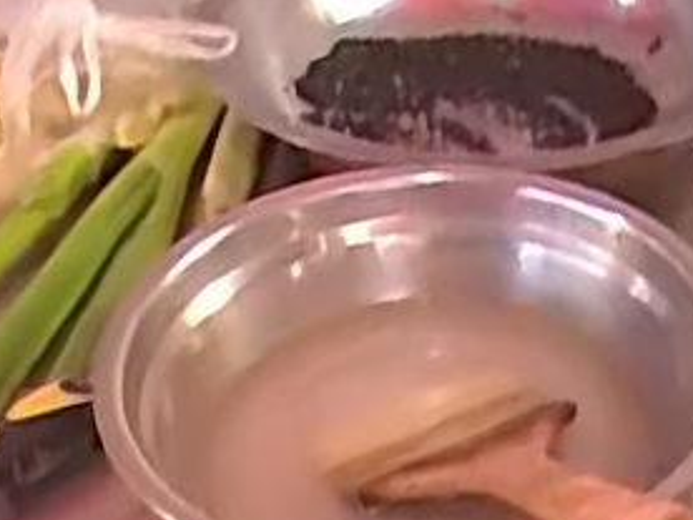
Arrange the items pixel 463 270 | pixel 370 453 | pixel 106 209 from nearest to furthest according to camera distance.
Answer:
1. pixel 370 453
2. pixel 463 270
3. pixel 106 209

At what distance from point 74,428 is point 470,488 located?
17.3cm

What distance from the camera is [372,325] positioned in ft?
2.150

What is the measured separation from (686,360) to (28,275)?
332 millimetres

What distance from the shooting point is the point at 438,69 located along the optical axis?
2.980 feet

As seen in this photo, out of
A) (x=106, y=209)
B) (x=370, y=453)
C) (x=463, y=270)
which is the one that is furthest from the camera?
(x=106, y=209)

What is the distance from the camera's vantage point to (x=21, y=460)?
0.630 m

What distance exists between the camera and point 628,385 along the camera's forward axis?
60.6 cm

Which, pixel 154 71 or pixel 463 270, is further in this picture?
pixel 154 71

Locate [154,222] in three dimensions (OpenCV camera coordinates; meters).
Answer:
(-0.093, -0.018, 0.771)

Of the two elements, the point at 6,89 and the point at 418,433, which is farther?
the point at 6,89

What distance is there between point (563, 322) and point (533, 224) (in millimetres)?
41

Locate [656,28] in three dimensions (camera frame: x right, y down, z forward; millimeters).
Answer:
(173, -129, 865)

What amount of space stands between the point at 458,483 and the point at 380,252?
0.139 m

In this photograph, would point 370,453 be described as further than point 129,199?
No

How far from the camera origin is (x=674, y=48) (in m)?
0.869

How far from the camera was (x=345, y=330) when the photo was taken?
0.654m

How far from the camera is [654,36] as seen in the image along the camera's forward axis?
869mm

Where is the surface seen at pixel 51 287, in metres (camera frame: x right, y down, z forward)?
(-0.136, 0.013, 0.733)

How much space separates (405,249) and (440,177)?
35 mm

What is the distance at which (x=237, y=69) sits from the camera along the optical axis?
0.813 meters

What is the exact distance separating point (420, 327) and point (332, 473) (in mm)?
87

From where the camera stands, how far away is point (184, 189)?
787mm
